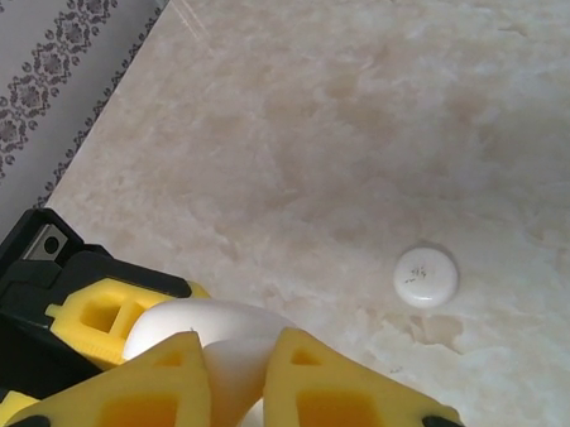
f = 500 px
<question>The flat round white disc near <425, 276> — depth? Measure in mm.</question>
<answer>393</answer>
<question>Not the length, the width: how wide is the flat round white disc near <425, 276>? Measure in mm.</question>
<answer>49</answer>
